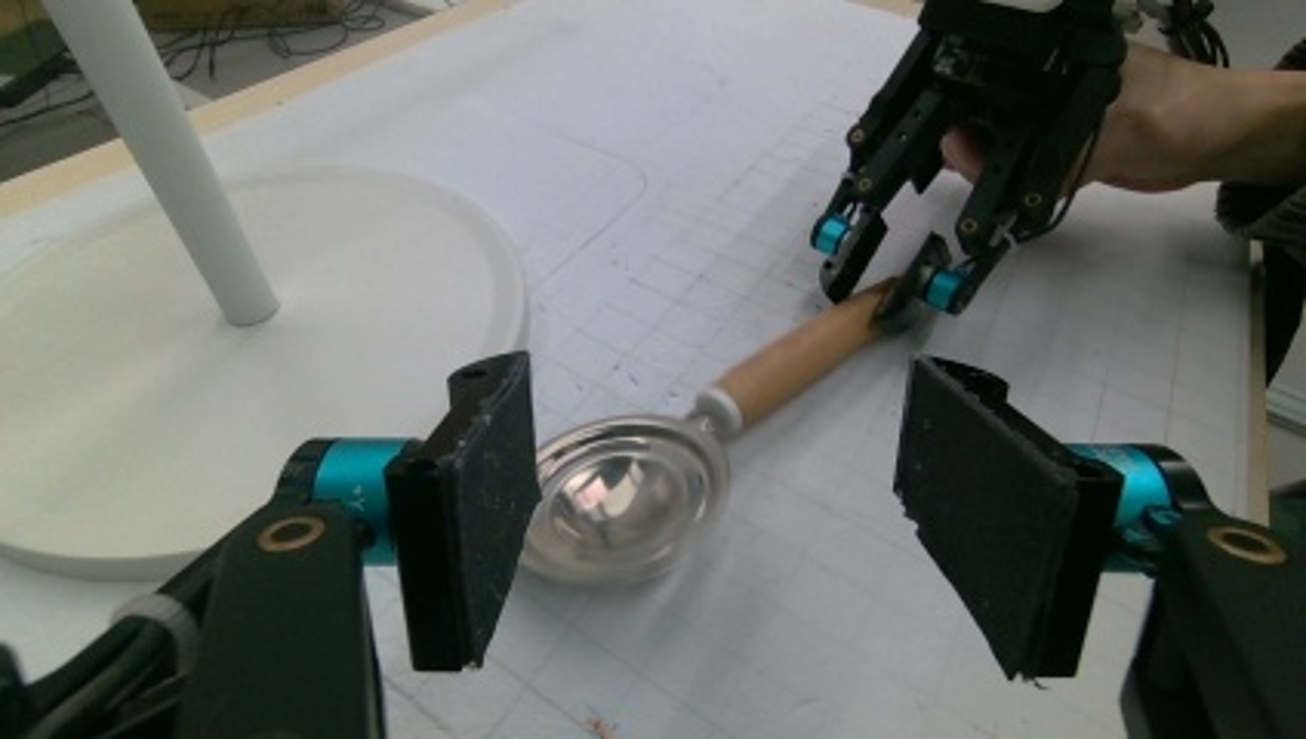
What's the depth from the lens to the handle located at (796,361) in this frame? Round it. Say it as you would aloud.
Twenty-four centimetres.
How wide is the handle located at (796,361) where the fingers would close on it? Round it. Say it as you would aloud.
Two centimetres.
